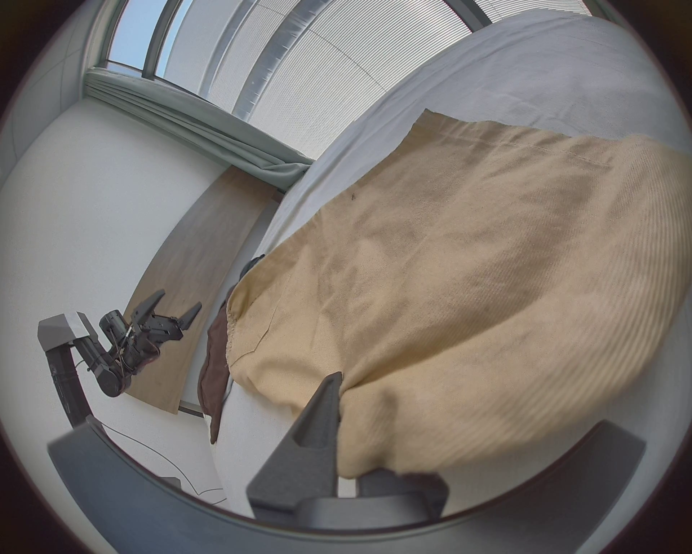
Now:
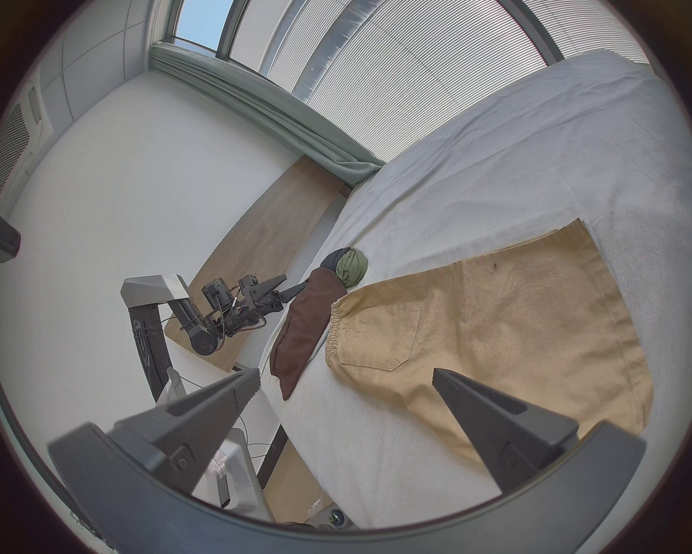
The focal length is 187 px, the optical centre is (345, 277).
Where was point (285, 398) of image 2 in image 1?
[213, 441]
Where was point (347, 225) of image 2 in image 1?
[272, 231]
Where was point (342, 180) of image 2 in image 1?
[273, 186]
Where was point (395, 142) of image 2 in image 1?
[322, 137]
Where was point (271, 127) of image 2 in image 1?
[194, 141]
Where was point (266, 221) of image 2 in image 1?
[192, 240]
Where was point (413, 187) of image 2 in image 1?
[325, 171]
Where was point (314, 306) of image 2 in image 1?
[225, 329]
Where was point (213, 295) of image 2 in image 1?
[107, 330]
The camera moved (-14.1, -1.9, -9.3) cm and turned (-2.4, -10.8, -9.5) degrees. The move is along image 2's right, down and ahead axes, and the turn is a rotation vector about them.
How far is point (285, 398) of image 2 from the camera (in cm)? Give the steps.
In image 1: (213, 441)
Lens distortion: too large to triangulate
Depth: about 46.3 cm
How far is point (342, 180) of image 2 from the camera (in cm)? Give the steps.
In image 1: (273, 186)
Lens distortion: too large to triangulate
Depth: about 137.6 cm
